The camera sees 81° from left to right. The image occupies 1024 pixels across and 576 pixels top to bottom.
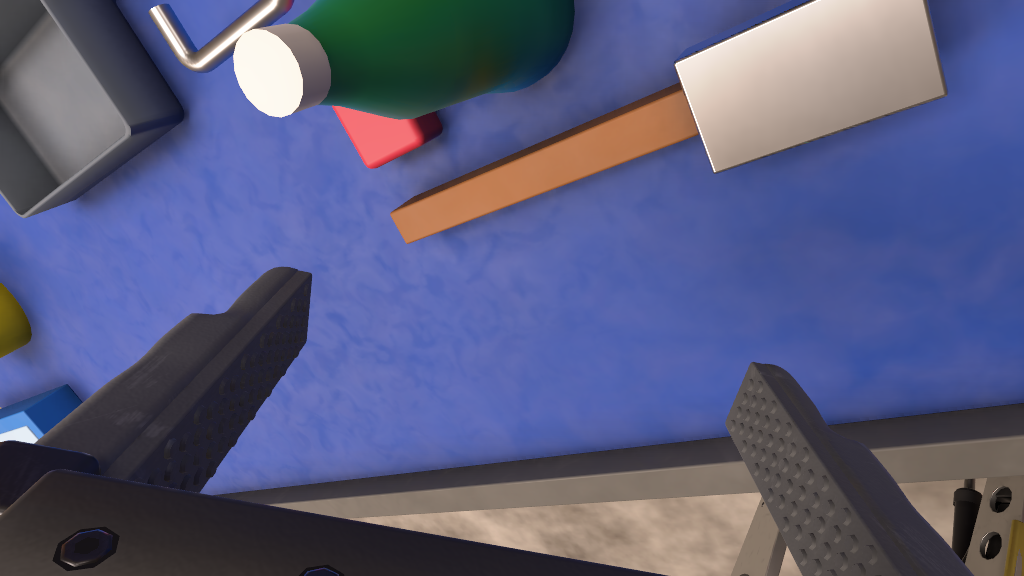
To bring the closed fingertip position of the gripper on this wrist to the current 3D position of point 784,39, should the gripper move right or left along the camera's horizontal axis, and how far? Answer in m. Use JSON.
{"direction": "right", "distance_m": 0.116}

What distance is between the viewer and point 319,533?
0.06 m

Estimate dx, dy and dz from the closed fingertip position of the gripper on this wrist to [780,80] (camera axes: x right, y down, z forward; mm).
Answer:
(118, -110, 119)

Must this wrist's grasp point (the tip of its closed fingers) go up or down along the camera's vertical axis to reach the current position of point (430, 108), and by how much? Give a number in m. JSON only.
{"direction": "up", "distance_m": 0.095}

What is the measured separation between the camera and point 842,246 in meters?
0.35

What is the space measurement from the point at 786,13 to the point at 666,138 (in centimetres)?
8.5

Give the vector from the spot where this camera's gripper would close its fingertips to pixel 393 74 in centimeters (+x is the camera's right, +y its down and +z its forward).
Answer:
(-5.0, -9.8, 7.8)

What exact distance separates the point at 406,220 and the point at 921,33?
30.5 cm

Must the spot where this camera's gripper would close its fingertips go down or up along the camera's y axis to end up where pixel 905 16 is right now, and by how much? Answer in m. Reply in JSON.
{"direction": "up", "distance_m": 0.127}

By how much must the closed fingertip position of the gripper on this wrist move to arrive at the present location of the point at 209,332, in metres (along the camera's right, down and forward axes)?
(-0.060, -0.008, -0.042)

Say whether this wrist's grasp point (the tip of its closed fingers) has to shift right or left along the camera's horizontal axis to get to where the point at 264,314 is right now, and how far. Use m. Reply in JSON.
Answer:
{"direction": "left", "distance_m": 0.055}

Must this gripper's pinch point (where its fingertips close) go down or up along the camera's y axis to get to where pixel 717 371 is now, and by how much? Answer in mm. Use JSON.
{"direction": "down", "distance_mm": 43}

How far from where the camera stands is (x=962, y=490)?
85.6 cm

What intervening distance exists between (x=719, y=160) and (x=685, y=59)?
0.05m

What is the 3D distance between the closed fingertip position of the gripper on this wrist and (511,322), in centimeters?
32.2

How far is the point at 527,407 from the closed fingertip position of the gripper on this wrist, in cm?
37.0

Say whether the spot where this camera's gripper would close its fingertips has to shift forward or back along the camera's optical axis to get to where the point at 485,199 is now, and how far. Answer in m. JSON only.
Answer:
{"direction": "forward", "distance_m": 0.236}

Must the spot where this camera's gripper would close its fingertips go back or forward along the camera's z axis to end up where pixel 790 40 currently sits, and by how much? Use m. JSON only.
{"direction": "forward", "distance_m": 0.110}

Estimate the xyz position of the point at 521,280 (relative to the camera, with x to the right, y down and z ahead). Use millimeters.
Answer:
(7, -6, 451)

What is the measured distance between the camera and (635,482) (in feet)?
1.52
